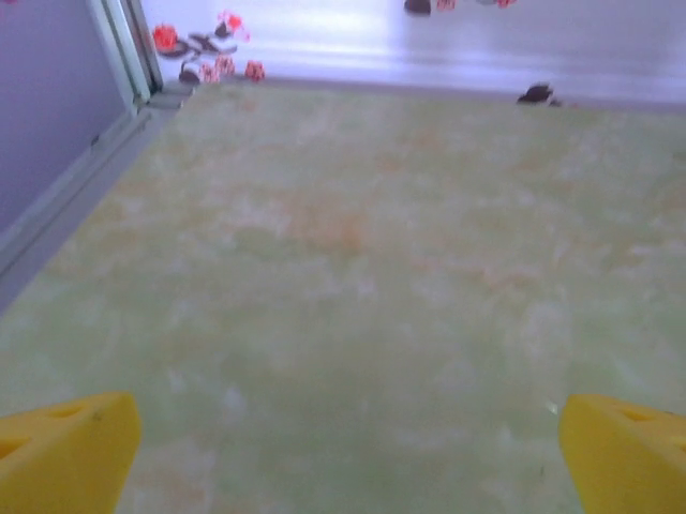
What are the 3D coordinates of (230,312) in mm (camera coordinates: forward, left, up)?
(216, 57, -28)

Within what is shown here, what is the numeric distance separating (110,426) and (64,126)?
0.38m

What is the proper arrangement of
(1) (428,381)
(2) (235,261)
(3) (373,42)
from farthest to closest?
(3) (373,42)
(2) (235,261)
(1) (428,381)

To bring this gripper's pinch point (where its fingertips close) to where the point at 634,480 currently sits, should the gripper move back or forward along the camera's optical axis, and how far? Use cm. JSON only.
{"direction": "back", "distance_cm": 2.4}

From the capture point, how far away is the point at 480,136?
1.119 feet

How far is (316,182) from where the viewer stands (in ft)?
0.96

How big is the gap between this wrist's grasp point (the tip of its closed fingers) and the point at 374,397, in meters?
0.10

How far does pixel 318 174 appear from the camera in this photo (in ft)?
0.99

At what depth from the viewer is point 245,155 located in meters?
0.32

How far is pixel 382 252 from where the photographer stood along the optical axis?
247 mm

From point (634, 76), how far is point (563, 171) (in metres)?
0.17

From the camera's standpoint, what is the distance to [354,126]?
35.0cm

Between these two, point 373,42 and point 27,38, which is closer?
point 27,38

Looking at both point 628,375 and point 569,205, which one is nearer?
point 628,375

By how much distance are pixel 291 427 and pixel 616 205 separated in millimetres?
255

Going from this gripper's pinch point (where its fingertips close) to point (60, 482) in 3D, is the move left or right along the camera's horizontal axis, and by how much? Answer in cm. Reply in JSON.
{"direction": "left", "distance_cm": 4.9}

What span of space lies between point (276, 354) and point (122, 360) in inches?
2.81

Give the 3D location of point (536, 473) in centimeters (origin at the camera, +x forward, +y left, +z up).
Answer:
(16.2, -7.5, -8.5)

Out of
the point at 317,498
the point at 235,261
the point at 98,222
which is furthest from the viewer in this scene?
the point at 98,222

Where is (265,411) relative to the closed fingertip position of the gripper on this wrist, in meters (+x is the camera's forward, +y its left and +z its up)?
(0.084, 0.034, -0.036)

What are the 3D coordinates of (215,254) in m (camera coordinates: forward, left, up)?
(0.244, 0.074, 0.001)

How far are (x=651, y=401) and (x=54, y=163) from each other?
1.463 ft

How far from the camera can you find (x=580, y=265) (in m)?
0.24

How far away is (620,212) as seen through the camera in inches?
10.84

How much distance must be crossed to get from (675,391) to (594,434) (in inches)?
5.79

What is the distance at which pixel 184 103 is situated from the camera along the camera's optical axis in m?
0.38

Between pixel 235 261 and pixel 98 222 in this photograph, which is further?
pixel 98 222
